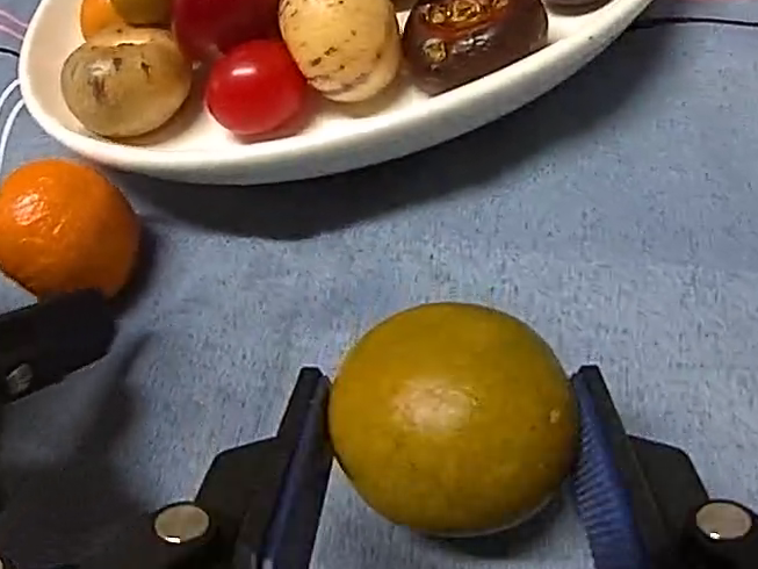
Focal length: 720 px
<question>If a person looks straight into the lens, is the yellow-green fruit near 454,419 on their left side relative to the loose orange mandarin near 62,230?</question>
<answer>yes</answer>
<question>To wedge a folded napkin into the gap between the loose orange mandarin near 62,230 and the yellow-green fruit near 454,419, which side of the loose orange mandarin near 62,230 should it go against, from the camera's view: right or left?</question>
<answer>right</answer>
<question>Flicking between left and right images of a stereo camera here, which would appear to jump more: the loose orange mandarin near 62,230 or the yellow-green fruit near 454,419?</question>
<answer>the yellow-green fruit</answer>
